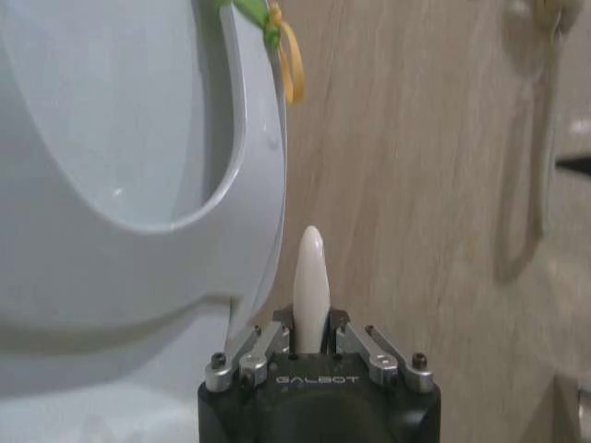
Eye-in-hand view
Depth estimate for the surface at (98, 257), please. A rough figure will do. Approximately 21 centimetres.
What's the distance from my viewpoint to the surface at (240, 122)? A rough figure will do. Approximately 33 centimetres.
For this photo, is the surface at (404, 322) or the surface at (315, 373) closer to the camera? The surface at (315, 373).
